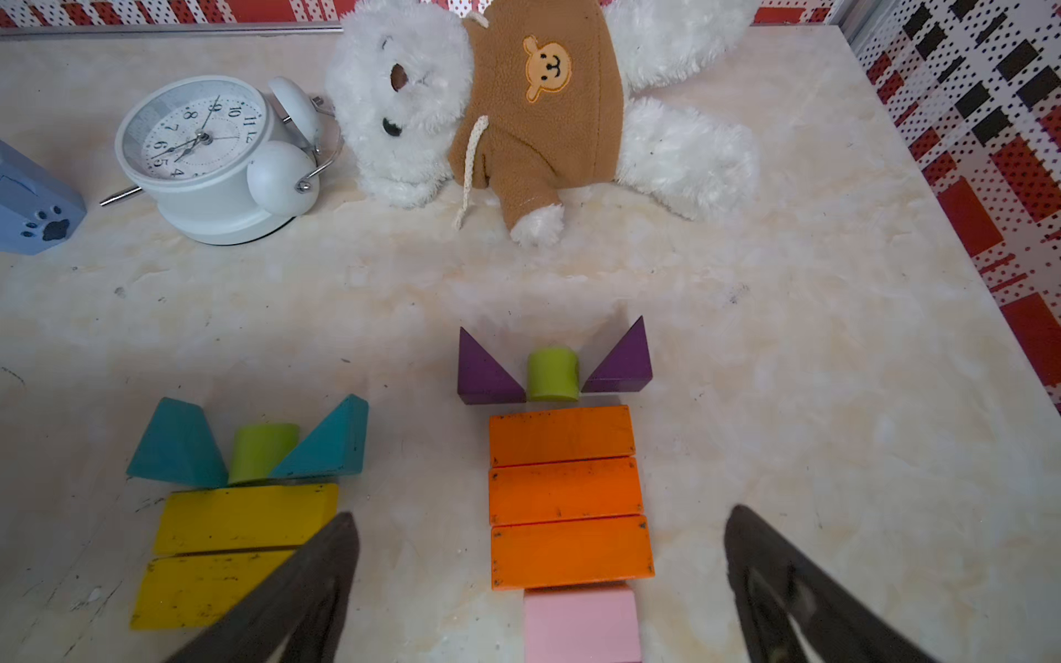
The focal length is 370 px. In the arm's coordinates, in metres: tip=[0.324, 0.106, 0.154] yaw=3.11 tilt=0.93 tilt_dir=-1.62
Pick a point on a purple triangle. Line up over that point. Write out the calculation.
Purple triangle: pixel (624, 371)
Where the gripper would land: (528, 532)
Gap right in the picture ≈ 0.058 m
Gap up in the picture ≈ 0.084 m
Picture right, in the arm's axes = (cos(yaw), sin(yaw)) = (cos(3.11), sin(3.11)) = (-1.000, 0.032)
Picture up, in the arm's axes = (-sin(yaw), cos(yaw)) = (-0.032, -1.000)
Move = gap right × picture right + gap up × picture up = 0.058 × (-1.000, 0.032) + 0.084 × (-0.032, -1.000) = (-0.061, -0.082) m
Target = tip + move = (0.324, 0.106) + (-0.061, -0.082) = (0.263, 0.024) m
Length of the move = √((-0.061)² + (-0.082)²) = 0.102 m
Lined up before the move (within 0.02 m)? 0.102 ≥ 0.02, so no
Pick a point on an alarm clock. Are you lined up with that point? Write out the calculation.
Alarm clock: pixel (222, 159)
Where the gripper would land: (528, 532)
Gap right in the picture ≈ -0.221 m
Gap up in the picture ≈ 0.218 m
Picture right, in the arm's axes = (cos(yaw), sin(yaw)) = (cos(3.11), sin(3.11)) = (-1.000, 0.032)
Picture up, in the arm's axes = (-sin(yaw), cos(yaw)) = (-0.032, -1.000)
Move = gap right × picture right + gap up × picture up = -0.221 × (-1.000, 0.032) + 0.218 × (-0.032, -1.000) = (0.214, -0.225) m
Target = tip + move = (0.324, 0.106) + (0.214, -0.225) = (0.538, -0.119) m
Length of the move = √(0.214² + (-0.225)²) = 0.311 m
Lined up (within 0.02 m)? 0.311 ≥ 0.02, so no
